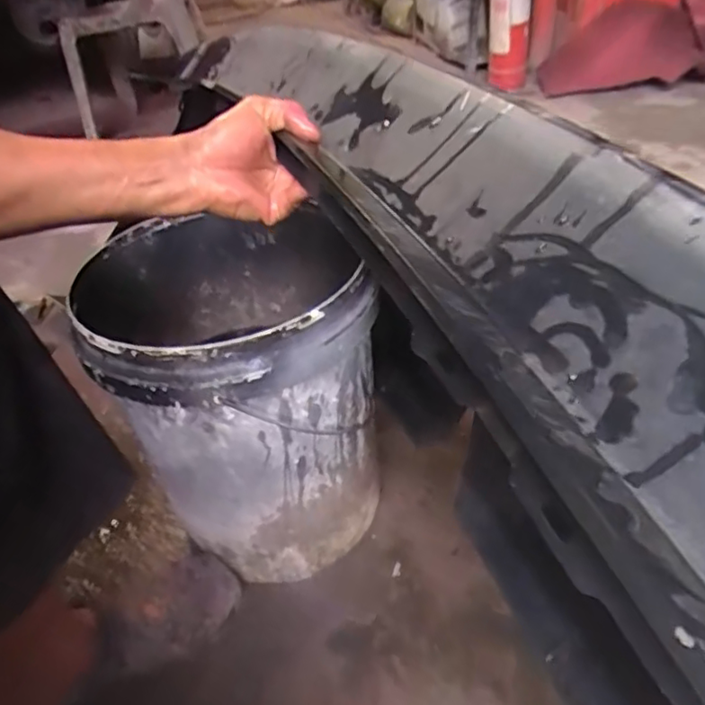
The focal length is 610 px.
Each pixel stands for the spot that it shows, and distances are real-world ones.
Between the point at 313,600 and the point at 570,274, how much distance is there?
0.551 m

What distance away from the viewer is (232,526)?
666 millimetres

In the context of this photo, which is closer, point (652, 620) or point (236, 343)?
point (652, 620)

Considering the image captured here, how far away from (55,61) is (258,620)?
205.8 cm

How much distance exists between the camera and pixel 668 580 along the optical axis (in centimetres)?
18.5

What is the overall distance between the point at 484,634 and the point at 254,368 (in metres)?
0.389

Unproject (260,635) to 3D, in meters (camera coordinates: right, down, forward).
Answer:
(-0.102, 0.313, 0.678)

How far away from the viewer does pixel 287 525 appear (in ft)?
2.198

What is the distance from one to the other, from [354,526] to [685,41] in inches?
74.42

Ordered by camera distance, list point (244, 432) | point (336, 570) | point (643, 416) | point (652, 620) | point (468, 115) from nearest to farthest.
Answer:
1. point (652, 620)
2. point (643, 416)
3. point (468, 115)
4. point (244, 432)
5. point (336, 570)

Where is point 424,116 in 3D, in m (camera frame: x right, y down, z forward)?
(0.051, -0.168, 0.434)

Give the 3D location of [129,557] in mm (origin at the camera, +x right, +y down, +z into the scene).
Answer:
(-286, 262, 784)

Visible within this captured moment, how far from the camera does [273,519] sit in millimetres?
652

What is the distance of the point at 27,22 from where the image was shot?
2.073m

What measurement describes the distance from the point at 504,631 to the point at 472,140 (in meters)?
0.514

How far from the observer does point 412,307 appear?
0.310 meters

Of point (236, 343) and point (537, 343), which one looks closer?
point (537, 343)

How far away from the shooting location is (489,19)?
7.345 feet

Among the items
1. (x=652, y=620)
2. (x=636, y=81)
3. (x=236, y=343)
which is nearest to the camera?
(x=652, y=620)

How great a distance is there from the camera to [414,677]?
2.068 feet

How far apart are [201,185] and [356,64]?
188 mm

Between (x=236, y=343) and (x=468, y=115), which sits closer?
(x=468, y=115)

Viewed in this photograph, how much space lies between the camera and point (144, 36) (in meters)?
2.468
